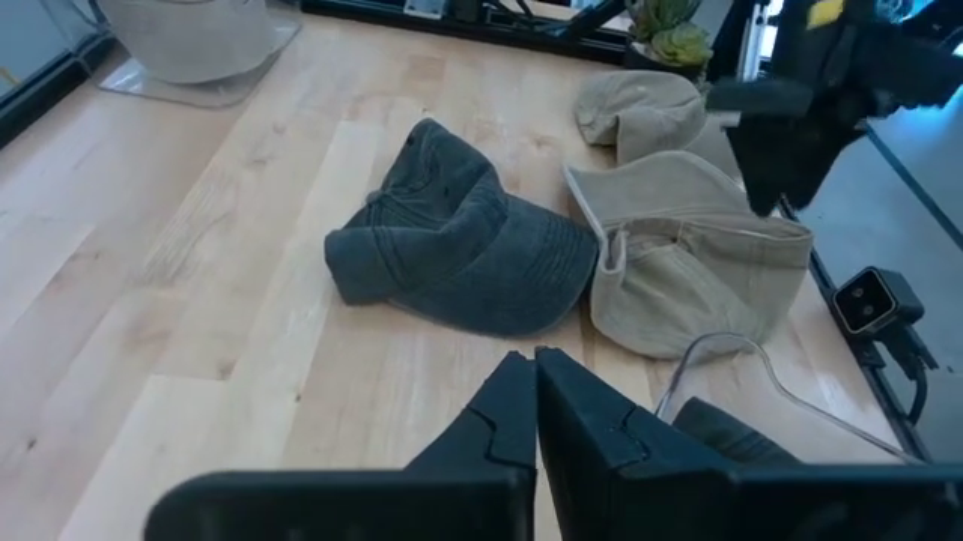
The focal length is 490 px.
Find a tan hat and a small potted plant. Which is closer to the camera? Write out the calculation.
Tan hat: pixel (700, 269), depth ≈ 39.1 cm
Small potted plant: pixel (667, 47), depth ≈ 58.7 cm
Comparison: 39.1 < 58.7
Closer to the camera: tan hat
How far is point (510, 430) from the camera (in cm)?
6.8
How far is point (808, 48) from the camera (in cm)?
32.6
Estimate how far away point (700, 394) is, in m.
0.351
